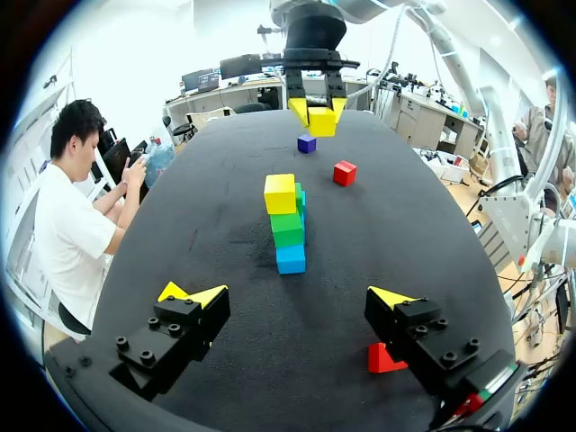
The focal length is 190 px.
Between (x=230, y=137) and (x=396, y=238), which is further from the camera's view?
(x=230, y=137)

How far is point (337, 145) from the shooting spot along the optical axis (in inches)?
17.23

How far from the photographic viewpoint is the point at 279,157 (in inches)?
15.71

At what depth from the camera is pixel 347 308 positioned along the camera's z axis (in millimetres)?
188

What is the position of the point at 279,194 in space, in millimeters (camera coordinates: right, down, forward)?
(-17, -25, 183)

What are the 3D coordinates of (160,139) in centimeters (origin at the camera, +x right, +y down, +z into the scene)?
(-147.2, -86.9, 152.2)

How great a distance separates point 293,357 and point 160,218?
12.46 inches

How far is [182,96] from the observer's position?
1955 millimetres

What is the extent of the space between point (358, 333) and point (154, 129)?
9.799 ft

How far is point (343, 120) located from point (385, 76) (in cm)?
189.8

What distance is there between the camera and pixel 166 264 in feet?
0.735

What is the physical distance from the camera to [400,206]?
0.292m

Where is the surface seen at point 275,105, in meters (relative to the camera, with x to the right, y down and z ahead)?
(-0.274, -1.496, 2.144)

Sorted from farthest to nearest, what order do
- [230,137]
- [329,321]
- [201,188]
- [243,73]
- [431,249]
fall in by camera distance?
[243,73]
[230,137]
[201,188]
[431,249]
[329,321]

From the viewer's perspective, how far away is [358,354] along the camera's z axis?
0.152 m

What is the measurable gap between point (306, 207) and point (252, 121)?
48.5cm

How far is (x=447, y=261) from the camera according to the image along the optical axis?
21.3 centimetres

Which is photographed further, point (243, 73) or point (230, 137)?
point (243, 73)

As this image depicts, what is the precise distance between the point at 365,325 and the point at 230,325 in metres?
0.147

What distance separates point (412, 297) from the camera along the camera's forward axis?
0.612 ft

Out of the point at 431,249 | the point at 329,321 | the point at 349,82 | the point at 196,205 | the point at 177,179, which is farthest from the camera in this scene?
the point at 349,82

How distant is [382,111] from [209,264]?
107.54 inches
